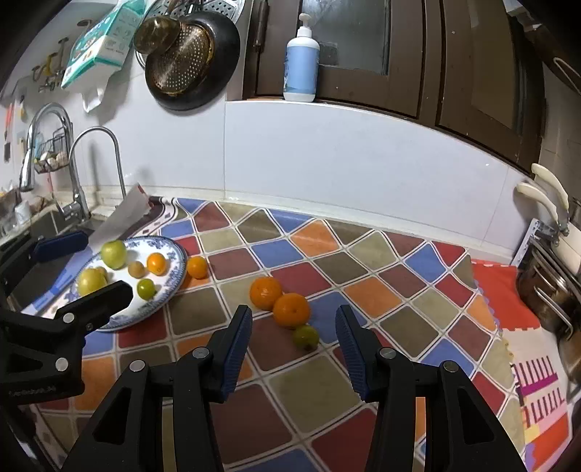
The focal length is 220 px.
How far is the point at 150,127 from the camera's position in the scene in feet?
1.266

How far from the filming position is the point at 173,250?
33.8cm

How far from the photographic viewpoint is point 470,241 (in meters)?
0.388

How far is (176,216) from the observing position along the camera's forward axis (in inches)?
18.14

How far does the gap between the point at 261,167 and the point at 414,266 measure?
342 millimetres

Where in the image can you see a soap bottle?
(302, 62)

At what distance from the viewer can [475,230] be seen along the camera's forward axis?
0.374 metres

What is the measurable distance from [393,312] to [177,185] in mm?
508

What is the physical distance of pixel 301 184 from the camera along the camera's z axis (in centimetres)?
41.1

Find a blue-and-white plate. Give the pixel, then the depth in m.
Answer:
(171, 291), 0.261 m

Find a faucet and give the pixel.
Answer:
(75, 181)

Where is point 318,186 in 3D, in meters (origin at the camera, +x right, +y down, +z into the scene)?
(0.046, -0.119, 0.406)

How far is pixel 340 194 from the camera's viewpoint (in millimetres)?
406

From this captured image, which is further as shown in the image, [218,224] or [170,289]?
[218,224]

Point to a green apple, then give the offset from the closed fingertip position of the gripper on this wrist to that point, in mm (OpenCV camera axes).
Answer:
[113, 254], offset (-289, -29, 145)

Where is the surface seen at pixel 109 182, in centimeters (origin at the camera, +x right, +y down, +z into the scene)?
(-56.5, -20.7, 49.0)

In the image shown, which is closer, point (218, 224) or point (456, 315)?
point (456, 315)

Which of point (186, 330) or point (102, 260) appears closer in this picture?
point (186, 330)

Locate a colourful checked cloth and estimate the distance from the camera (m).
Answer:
(363, 291), 0.316 m

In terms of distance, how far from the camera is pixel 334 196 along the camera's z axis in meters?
0.411

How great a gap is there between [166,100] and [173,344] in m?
0.440

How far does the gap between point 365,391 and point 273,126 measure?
406 millimetres

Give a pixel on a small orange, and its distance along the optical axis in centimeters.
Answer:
(197, 267), 29.6 centimeters
